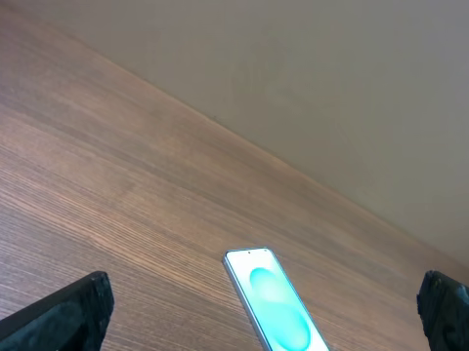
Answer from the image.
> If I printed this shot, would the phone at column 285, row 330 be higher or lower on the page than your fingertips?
Lower.
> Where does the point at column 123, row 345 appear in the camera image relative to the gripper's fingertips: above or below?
Below.
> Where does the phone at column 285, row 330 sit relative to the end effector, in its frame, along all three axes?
0.7in right, 7.8in down, 5.5in forward.
